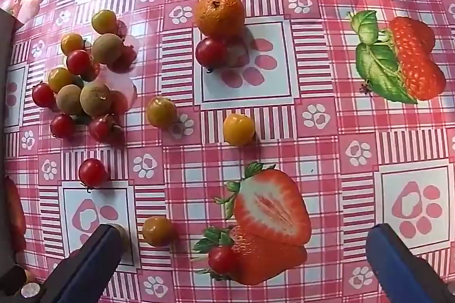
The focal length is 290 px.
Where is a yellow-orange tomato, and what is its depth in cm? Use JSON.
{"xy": [238, 126], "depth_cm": 18.8}
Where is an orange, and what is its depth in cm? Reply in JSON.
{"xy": [219, 12], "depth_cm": 18.3}
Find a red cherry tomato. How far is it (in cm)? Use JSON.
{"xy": [93, 172], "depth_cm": 19.4}
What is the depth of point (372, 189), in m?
0.19
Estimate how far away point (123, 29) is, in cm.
21.9
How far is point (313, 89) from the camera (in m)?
0.20
